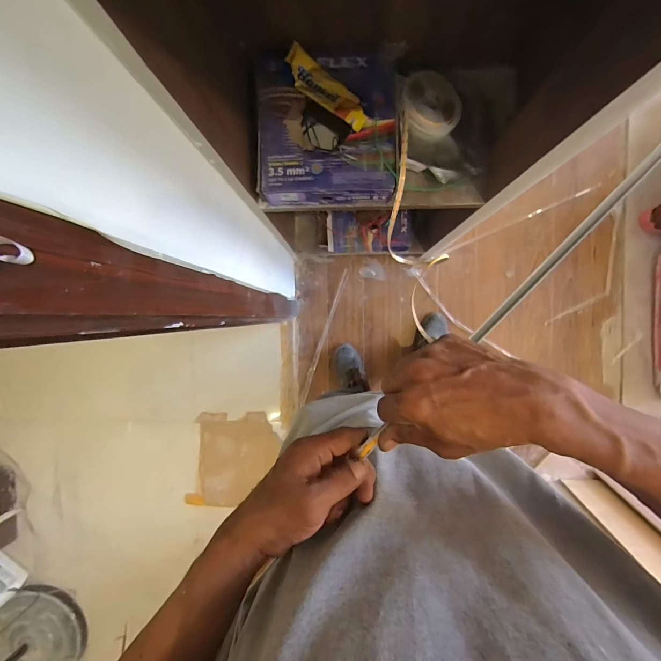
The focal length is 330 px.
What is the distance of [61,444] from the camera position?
134.8 cm

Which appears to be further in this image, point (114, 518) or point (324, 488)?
point (114, 518)

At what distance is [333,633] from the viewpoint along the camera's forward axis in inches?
7.85

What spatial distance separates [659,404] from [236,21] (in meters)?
1.726

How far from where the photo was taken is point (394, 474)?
0.332 m

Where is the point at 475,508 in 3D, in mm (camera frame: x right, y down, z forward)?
(127, 156, 285)

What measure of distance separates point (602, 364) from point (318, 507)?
1.439 metres

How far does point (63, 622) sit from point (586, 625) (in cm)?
199.6

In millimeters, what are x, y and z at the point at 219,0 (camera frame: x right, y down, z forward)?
(-188, -561, 553)

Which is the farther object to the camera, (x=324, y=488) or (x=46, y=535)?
(x=46, y=535)

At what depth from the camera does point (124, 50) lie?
0.932ft

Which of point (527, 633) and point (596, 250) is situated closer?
point (527, 633)

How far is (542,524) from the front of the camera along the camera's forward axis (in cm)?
29.0

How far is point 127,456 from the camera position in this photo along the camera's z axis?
1385 millimetres

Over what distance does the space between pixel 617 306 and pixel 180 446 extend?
182.1 cm

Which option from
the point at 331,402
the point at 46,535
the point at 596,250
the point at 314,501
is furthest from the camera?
the point at 46,535

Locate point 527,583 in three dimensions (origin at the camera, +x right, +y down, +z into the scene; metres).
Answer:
(0.130, 0.167, 0.215)

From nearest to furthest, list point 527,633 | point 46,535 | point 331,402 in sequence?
1. point 527,633
2. point 331,402
3. point 46,535

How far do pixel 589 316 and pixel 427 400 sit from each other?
4.432 feet

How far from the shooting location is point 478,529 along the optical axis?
26.5cm

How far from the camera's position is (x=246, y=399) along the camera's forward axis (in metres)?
1.397

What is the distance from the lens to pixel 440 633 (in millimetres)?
192

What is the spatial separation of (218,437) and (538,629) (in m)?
1.300
